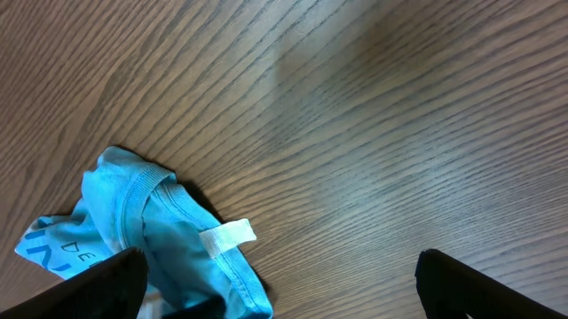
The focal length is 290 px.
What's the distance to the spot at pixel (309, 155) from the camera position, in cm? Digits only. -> 22.2
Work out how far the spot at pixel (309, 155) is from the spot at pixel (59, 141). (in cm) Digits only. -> 23.4
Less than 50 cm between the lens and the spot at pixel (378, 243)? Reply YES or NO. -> YES
